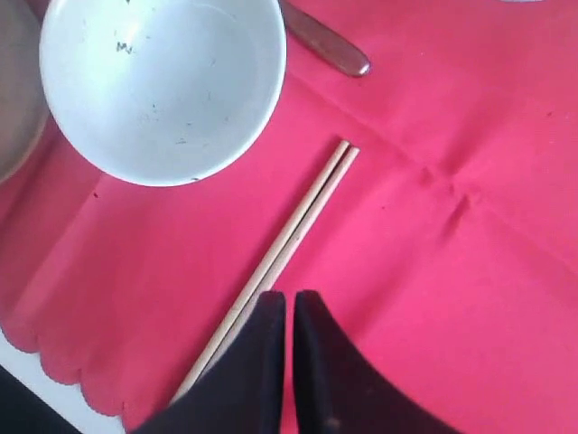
Report the point-to-point distance between the spot at pixel x=559, y=373 and the spot at pixel x=46, y=127. Report lengths in m. Just the number.

0.336

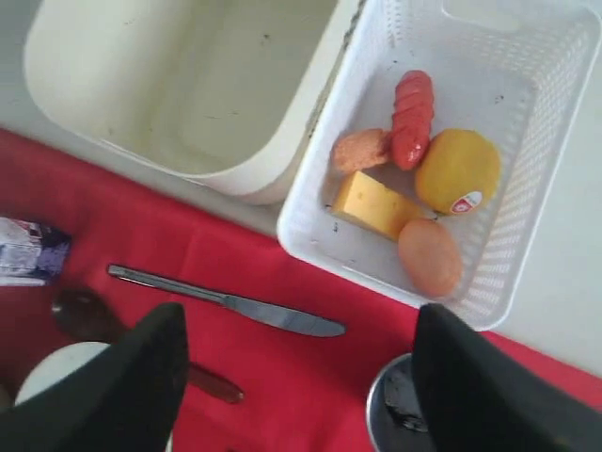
Report the point-to-point distance between the spot at pixel x=250, y=180 and the spot at pixel x=85, y=105. Report lengths in m. Just the number.

0.141

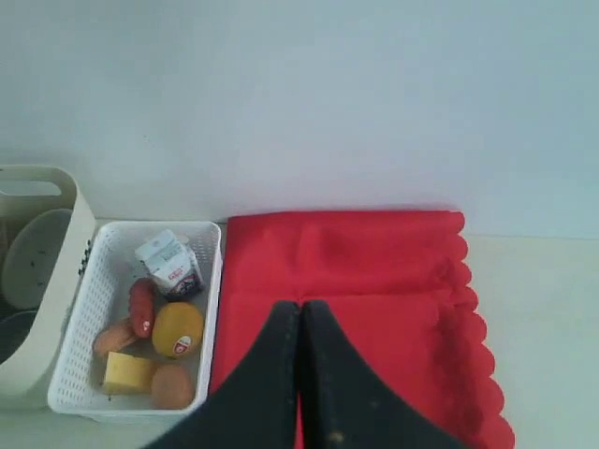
Report the point-to-point distance between the spot at pixel x=590, y=103 and the spot at pixel x=488, y=365. Report lengths in m. Just the number.

0.289

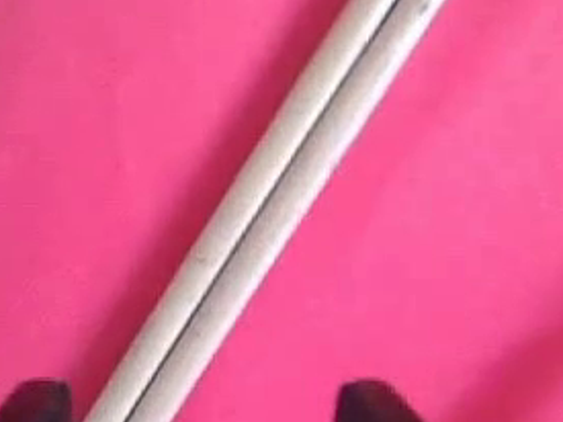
Report the point-to-point distance between the spot at pixel x=291, y=109 and the spot at pixel x=521, y=103. Report lengths in m. Just the number.

0.039

